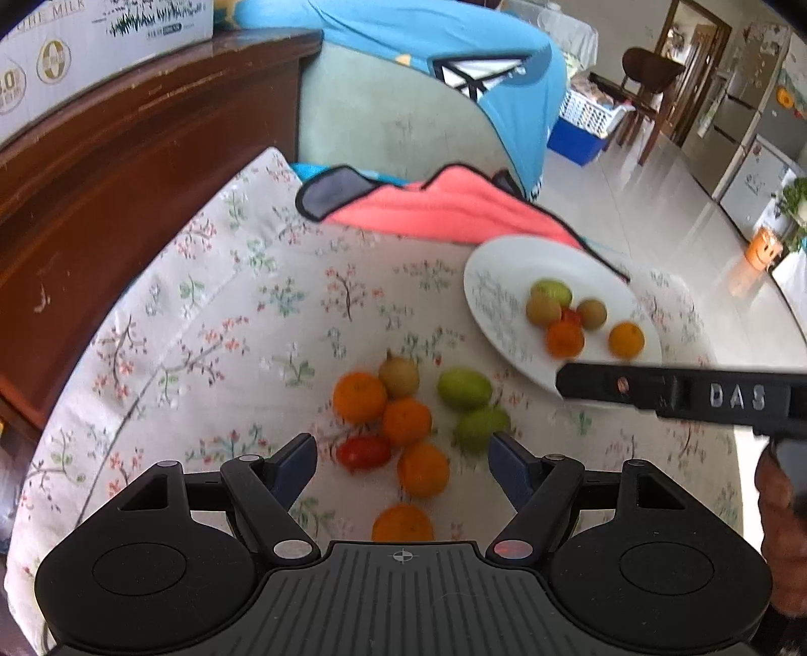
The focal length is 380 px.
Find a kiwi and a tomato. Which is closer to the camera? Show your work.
Kiwi: pixel (398, 374), depth ≈ 23.5 cm
Tomato: pixel (362, 452), depth ≈ 20.5 cm
Comparison: 20.5 < 23.5
Closer: tomato
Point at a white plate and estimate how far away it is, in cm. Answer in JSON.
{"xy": [484, 282], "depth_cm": 31.8}
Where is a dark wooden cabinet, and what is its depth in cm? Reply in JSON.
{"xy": [100, 202], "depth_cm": 17.6}
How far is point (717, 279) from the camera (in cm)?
123.1
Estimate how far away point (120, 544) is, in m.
0.051
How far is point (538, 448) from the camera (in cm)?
23.8
